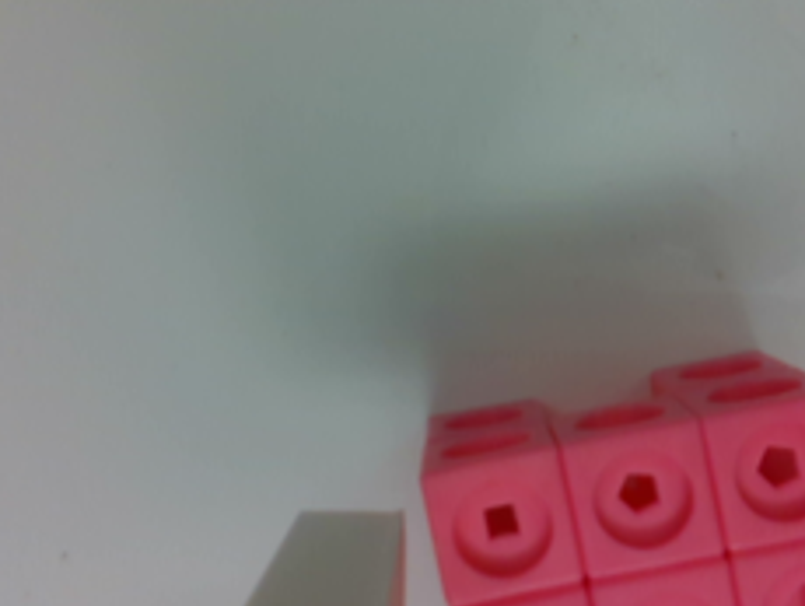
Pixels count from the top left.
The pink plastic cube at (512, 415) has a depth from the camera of 6.8 inches.
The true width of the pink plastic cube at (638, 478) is 0.8 inches.
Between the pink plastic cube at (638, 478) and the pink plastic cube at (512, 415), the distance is 1.2 inches.
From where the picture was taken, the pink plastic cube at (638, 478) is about 5.8 inches away.
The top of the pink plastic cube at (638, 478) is 1.5 inches above the table.
